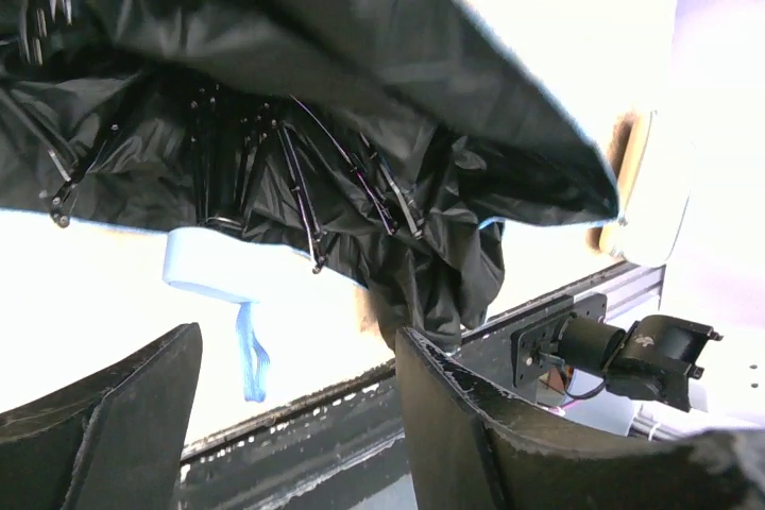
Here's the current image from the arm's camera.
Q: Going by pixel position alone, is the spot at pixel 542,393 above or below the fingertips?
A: below
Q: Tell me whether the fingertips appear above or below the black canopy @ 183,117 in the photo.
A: below
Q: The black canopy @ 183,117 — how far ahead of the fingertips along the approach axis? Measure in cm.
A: 15.6 cm
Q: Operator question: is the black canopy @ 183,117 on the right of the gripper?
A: no
